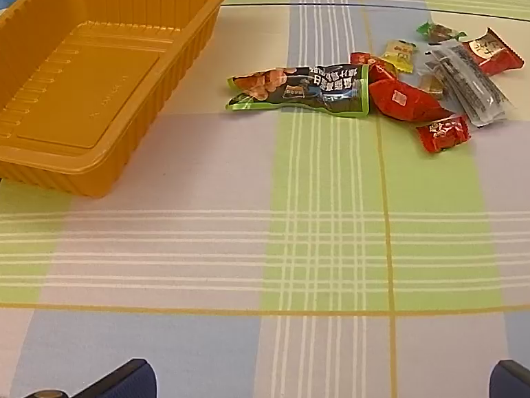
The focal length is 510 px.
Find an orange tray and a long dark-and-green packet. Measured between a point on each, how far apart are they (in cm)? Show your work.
Orange tray: at (51, 100), depth ≈ 40.1 cm
Long dark-and-green packet: at (330, 88), depth ≈ 38.6 cm
Gap in the image plane ≈ 24.8 cm
Depth gap = 40.1 − 38.6 = 1.5 cm
Straight-line distance = √(gap in the image plane² + depth gap²) = √(24.8² + 1.5²) = 24.8 cm
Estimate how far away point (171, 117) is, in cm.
39.0
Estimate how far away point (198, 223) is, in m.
0.333
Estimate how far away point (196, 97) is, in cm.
40.4
